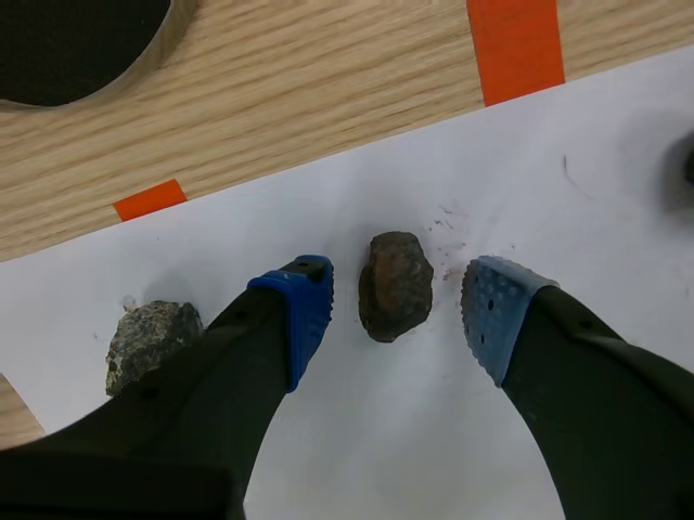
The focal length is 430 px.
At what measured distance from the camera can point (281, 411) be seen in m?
0.140

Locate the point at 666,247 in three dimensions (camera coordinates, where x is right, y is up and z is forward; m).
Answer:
(0.089, 0.006, 0.119)

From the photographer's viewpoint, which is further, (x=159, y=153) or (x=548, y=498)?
(x=548, y=498)

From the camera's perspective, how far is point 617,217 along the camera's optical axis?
11.6 cm

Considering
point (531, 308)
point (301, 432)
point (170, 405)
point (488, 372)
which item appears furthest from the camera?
point (301, 432)

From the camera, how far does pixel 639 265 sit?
12.1 cm

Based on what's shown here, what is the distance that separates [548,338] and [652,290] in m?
0.054

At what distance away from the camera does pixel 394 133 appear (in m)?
0.108

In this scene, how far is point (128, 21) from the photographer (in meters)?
0.087

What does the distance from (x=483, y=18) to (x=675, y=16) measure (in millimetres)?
45

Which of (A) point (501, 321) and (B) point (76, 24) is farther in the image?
(A) point (501, 321)

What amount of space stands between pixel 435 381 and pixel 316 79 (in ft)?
0.312

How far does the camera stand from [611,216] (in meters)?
0.116

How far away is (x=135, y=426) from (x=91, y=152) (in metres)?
0.077

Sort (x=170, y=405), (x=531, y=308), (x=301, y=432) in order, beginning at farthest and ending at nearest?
(x=301, y=432), (x=531, y=308), (x=170, y=405)

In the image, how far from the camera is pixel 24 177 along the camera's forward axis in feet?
0.368

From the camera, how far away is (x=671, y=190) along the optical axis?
0.113 m

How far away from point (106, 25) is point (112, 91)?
0.020 m

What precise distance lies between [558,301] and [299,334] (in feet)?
0.213

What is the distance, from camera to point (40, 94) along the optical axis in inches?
3.66

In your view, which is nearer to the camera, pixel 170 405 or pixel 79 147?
pixel 170 405

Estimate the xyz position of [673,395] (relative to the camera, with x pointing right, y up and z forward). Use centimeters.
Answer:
(5.1, -2.0, 6.6)

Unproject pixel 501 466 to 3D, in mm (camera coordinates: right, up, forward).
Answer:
(53, -70, 148)
